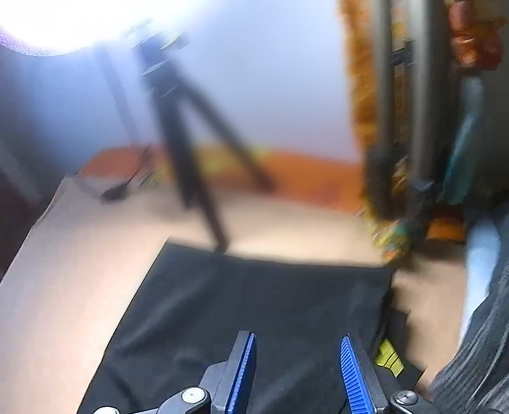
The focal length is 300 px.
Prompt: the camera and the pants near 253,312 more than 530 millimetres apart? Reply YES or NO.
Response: NO

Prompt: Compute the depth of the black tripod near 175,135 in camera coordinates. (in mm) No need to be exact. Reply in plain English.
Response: Roughly 236 millimetres.

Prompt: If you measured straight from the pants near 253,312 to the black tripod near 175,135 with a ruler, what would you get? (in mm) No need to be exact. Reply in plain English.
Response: Roughly 155 millimetres.

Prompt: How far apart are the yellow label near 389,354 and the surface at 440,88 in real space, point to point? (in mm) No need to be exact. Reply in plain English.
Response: The distance is about 182 millimetres.

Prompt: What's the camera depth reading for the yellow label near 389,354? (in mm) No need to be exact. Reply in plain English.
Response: Close to 169 millimetres.

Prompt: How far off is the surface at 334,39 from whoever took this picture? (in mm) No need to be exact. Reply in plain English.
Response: Close to 257 millimetres.

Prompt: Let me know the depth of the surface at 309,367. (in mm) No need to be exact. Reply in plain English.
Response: It's 186 millimetres away.

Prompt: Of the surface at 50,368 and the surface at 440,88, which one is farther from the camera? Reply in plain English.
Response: The surface at 50,368 is more distant.

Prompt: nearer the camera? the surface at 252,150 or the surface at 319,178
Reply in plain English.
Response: Closer: the surface at 319,178

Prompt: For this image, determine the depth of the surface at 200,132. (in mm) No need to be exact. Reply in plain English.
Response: I'd estimate 449 millimetres.

